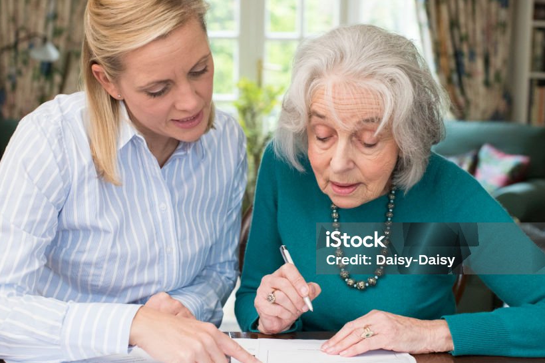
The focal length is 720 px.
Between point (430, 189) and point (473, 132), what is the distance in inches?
128

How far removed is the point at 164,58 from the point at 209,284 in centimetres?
51

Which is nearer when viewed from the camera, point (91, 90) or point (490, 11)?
point (91, 90)

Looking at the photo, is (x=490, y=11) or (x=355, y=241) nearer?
(x=355, y=241)

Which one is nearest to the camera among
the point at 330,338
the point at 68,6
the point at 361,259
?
the point at 330,338

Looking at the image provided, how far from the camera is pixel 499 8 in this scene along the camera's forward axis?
507cm

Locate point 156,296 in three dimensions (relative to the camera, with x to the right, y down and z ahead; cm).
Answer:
(-21, 21, 130)

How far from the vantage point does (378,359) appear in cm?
117

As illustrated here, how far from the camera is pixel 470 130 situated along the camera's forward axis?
4609 millimetres

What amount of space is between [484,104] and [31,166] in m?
4.30

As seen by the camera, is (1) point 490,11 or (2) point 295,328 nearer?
(2) point 295,328

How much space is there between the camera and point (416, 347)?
1.22m

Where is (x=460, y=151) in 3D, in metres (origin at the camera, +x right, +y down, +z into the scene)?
(1.17, -0.19, 4.56)

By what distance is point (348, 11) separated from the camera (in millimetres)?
5126

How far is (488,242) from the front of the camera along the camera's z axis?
141cm

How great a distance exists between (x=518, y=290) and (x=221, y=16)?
3960 mm

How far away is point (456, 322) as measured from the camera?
1.25 m

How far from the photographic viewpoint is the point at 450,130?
15.2 ft

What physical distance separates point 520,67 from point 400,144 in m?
4.14

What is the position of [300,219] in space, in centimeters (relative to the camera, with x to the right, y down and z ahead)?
(6, 8, 155)

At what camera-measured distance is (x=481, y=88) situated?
5088mm

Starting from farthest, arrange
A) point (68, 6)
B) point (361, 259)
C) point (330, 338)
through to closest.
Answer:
point (68, 6) > point (361, 259) > point (330, 338)

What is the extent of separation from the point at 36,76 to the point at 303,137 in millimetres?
3585
